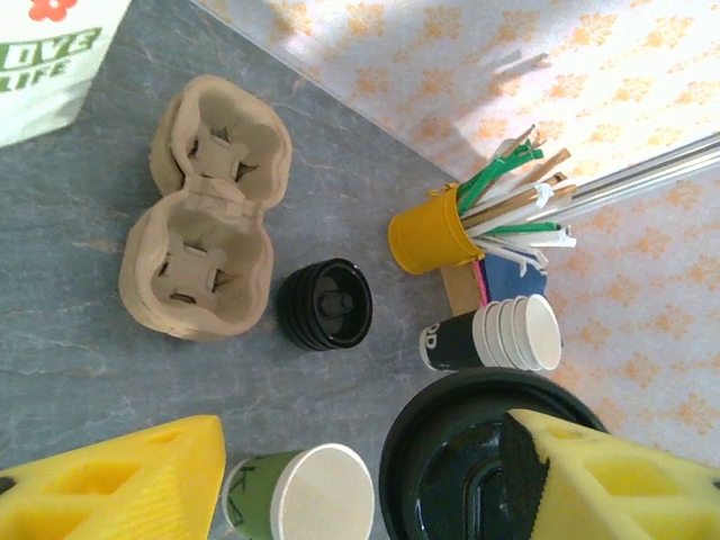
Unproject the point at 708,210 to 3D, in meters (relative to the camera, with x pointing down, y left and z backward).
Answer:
(-0.099, -0.581, -0.720)

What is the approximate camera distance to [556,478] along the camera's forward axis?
0.220 feet

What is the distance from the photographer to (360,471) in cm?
34.6

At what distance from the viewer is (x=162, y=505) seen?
6.9 centimetres

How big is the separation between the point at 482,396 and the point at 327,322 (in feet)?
0.978

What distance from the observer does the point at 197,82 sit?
0.354m

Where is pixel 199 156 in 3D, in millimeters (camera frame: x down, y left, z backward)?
(-101, 136, -388)

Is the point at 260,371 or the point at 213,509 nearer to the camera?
the point at 213,509

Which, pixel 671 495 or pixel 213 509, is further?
pixel 213 509

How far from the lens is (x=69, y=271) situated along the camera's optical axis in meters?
0.340

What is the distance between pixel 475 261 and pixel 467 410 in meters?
0.494

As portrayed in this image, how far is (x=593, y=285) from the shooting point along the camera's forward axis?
82.5 cm

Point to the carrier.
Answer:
(146, 242)

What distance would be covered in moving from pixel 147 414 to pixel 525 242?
452mm

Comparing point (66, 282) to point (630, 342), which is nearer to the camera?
point (66, 282)

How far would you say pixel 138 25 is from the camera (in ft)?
1.438

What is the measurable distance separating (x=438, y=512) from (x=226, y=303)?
26.4cm

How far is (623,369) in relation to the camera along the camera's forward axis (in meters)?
0.748
